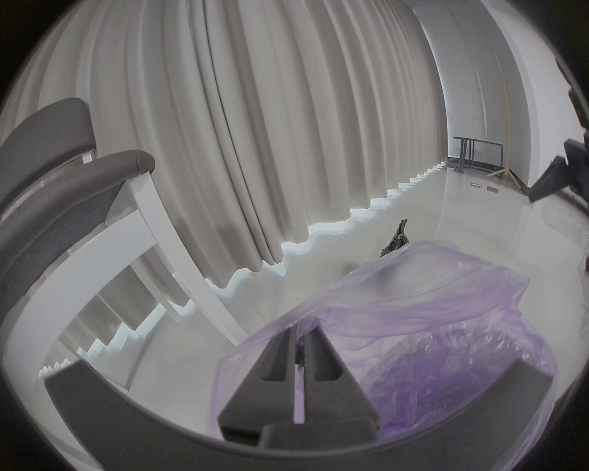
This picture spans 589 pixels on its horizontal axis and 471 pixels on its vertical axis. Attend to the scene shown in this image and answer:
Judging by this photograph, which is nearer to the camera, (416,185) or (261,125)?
(261,125)

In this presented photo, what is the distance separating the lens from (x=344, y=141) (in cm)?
65.5

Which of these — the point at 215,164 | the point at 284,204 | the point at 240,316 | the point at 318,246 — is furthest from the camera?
the point at 318,246

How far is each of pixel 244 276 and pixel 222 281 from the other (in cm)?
10.3

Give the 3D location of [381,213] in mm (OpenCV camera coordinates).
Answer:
(489, -127, 813)

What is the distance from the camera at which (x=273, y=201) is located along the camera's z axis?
61.4cm

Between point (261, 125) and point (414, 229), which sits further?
point (414, 229)

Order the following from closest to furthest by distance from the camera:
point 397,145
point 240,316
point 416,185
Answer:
point 240,316 → point 397,145 → point 416,185

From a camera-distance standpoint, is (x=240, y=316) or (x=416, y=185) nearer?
(x=240, y=316)

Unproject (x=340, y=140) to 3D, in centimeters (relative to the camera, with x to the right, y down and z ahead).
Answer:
(20.0, -40.8, 59.7)

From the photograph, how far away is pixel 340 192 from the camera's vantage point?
2.292ft

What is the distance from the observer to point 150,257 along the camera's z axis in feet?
1.254

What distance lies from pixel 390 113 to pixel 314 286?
1095 millimetres

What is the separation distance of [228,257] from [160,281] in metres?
0.252

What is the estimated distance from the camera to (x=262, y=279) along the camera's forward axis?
58.0 centimetres

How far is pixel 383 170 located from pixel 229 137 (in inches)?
33.11

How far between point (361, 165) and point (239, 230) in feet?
2.104

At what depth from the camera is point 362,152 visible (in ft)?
2.201

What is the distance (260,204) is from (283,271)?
26.5 centimetres

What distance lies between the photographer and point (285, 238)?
0.698 meters

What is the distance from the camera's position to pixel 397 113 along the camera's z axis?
0.780m

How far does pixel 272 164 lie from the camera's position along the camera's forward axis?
540 millimetres

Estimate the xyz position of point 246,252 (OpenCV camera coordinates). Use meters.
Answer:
(-0.166, 0.057, 0.539)
